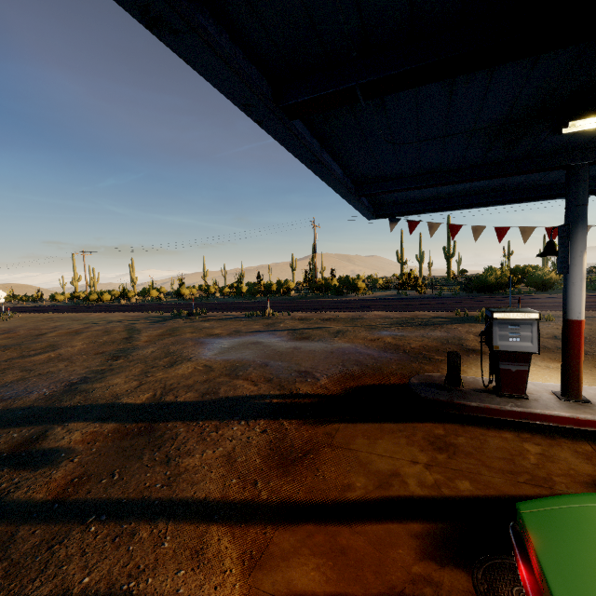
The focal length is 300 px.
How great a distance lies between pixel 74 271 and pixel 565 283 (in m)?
86.9

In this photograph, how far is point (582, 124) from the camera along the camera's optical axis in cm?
342

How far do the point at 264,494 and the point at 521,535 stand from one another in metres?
2.51

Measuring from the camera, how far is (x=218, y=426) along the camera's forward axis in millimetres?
5055

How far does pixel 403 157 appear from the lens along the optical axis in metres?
4.76

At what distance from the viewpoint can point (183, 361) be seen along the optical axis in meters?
9.30

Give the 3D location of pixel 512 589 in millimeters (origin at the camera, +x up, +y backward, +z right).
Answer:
(-2264, -2318, 1670)

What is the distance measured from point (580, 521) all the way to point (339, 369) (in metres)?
6.15

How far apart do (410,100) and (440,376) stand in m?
5.36

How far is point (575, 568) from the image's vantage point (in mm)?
1543

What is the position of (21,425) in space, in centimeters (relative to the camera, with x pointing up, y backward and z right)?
(-236, -554, -513)

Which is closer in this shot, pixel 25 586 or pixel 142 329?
pixel 25 586

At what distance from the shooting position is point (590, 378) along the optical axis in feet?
21.0

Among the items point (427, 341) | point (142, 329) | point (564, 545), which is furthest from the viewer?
point (142, 329)

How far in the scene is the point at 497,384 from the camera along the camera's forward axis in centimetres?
541

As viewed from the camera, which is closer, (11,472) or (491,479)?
(491,479)

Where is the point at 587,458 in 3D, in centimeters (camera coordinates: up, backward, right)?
(-207, -383, 372)

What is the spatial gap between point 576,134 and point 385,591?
5.90 m

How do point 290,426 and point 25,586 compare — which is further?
point 290,426

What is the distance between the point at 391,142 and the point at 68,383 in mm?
9263

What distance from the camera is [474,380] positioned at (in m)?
6.14

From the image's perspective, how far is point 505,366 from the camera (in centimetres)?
523

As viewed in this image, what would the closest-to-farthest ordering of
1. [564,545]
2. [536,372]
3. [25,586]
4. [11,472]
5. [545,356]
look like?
1. [564,545]
2. [25,586]
3. [11,472]
4. [536,372]
5. [545,356]
